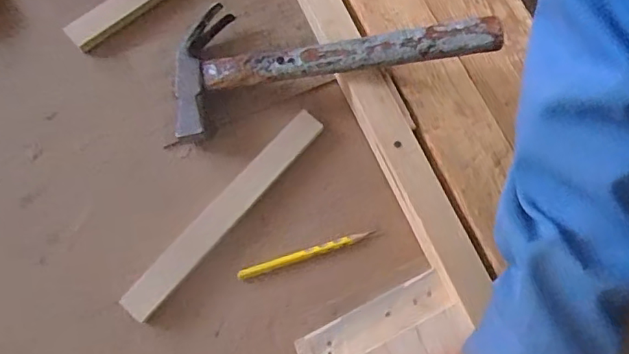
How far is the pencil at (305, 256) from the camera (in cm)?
46.3
